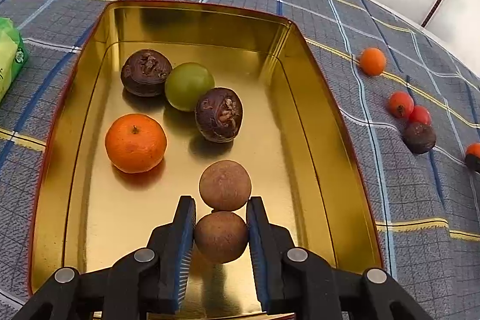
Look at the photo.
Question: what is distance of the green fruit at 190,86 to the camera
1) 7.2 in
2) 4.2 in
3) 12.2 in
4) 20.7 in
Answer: 1

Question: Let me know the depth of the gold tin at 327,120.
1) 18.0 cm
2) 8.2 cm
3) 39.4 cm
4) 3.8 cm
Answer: 1

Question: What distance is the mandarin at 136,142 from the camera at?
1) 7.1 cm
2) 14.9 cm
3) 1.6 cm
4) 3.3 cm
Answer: 2

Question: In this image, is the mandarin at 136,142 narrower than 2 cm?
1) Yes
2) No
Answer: 2

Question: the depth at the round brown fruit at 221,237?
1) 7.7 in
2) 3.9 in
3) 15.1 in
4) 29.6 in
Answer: 2

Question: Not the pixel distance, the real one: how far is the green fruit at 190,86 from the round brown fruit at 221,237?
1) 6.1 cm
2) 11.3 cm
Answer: 2

